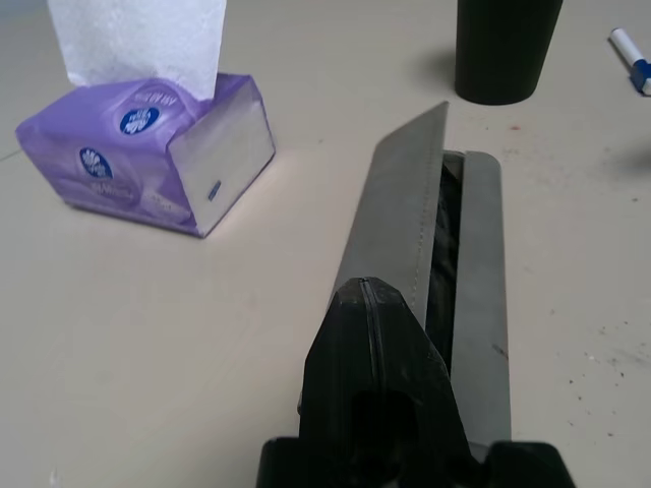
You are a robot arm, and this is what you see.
How far off is the spot at pixel (338,208) from the spot at pixel (139,130), in cm? 11.4 cm
From this vantage point, how far off is the spot at pixel (493,197), in cm? 18.9 cm
Is distance camera to the spot at pixel (297,139) smaller than 20 cm? Return a boolean. False
What's the distance to the spot at pixel (140,351) from the camera position, in cm? 18.4 cm
